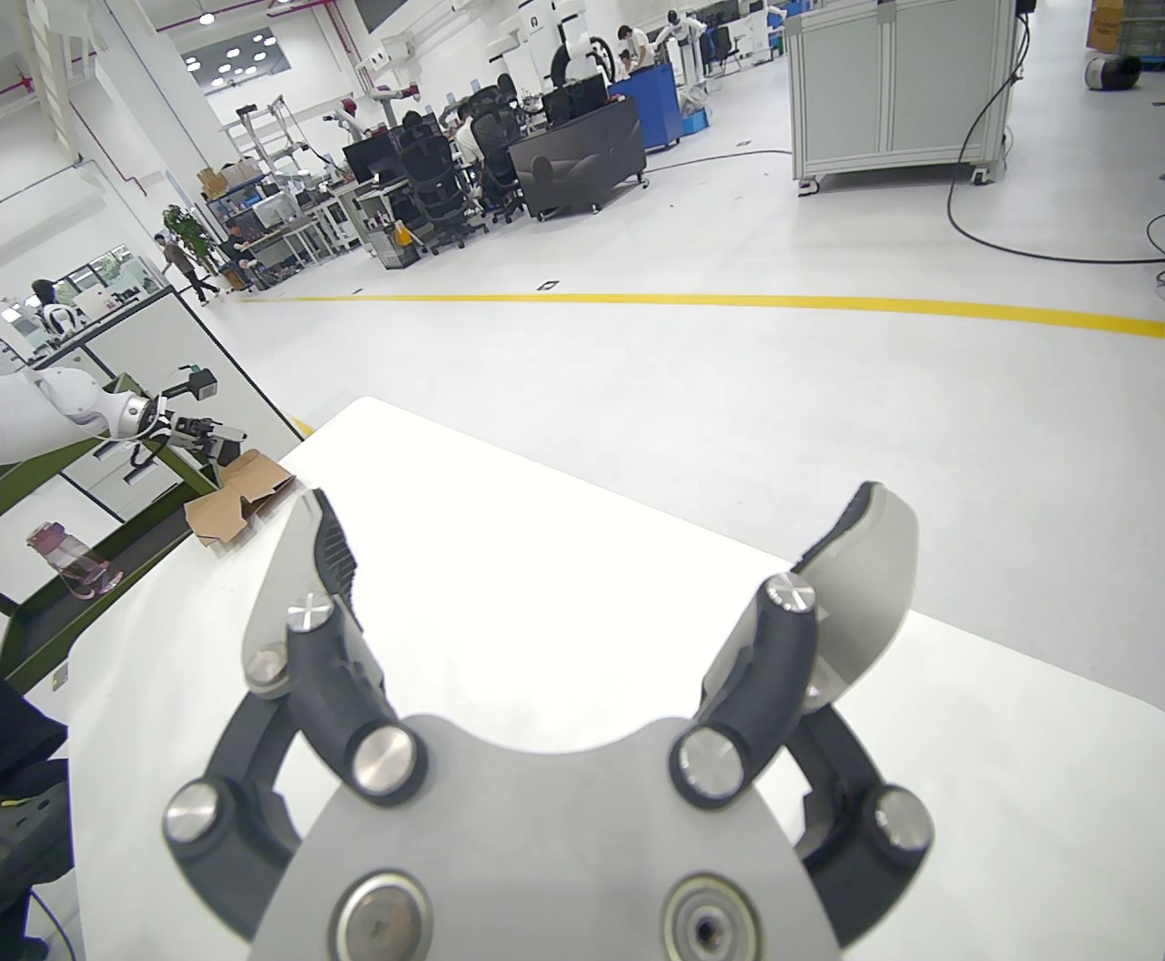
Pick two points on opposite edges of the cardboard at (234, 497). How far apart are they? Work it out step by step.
Physical span ≈ 14.4 cm
Edge pixels: (197, 534), (272, 461)
Span in the image = √((272 − 197)² + (534 − 461)²) = 105 px
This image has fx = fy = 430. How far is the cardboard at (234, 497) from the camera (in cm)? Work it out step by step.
Distance = focal length × physical span ÷ span in the image = 430 × 14.4 ÷ 105 = 59.0 cm
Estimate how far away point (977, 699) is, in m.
0.232
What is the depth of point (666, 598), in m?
0.348
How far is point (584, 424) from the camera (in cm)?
158.8
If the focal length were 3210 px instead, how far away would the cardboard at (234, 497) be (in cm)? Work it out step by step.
Distance = focal length × physical span ÷ span in the image = 3210 × 14.4 ÷ 105 = 440.2 cm
